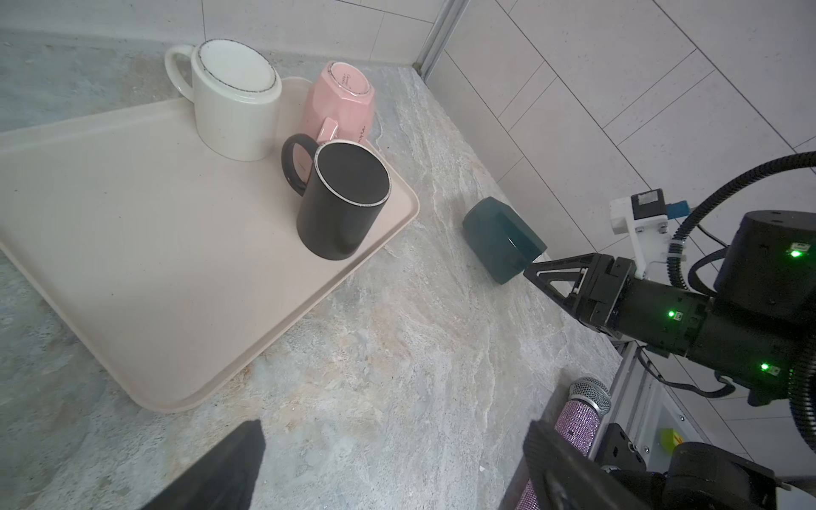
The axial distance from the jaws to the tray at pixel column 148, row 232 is 184 millimetres.
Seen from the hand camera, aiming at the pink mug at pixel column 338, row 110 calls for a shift up.
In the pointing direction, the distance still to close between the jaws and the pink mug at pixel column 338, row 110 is 280 millimetres.
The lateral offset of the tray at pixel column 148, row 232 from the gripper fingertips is 226 millimetres left.
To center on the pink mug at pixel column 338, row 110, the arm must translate left.
